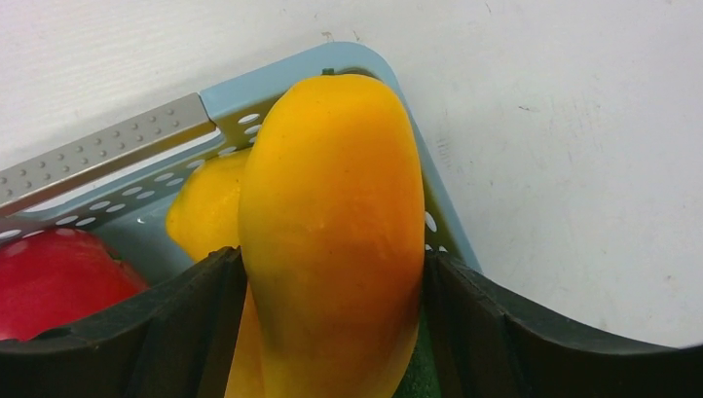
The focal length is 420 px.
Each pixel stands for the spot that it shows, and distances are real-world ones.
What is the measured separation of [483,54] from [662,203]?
0.142 meters

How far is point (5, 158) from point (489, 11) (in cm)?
27.3

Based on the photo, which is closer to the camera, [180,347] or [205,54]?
[180,347]

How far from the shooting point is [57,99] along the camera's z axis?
212mm

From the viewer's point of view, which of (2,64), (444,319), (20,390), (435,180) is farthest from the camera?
(2,64)

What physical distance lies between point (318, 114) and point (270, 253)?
0.041m

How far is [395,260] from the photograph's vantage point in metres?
0.119

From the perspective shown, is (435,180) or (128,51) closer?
(435,180)

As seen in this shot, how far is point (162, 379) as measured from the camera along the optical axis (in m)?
0.076

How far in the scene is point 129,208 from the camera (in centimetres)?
20.5

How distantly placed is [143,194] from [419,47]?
165 millimetres

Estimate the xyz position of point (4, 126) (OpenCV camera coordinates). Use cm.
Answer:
(-17.6, -3.7, 20.8)

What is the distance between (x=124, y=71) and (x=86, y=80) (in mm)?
20

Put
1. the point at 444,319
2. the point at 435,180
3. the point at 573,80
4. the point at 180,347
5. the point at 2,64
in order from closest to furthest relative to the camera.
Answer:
the point at 180,347 < the point at 444,319 < the point at 435,180 < the point at 2,64 < the point at 573,80

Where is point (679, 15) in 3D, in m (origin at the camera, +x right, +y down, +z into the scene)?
(0.202, -0.114, 0.265)

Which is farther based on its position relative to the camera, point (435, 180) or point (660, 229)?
point (660, 229)

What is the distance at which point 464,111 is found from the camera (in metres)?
0.243

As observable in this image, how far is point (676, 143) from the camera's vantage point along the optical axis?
26.1cm

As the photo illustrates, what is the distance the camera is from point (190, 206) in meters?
0.164

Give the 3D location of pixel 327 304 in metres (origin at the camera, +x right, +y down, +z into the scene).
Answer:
(-0.007, 0.029, 0.117)

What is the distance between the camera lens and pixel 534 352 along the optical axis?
0.063 metres

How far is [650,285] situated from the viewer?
255 millimetres

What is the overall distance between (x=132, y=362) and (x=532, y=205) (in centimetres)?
22.9
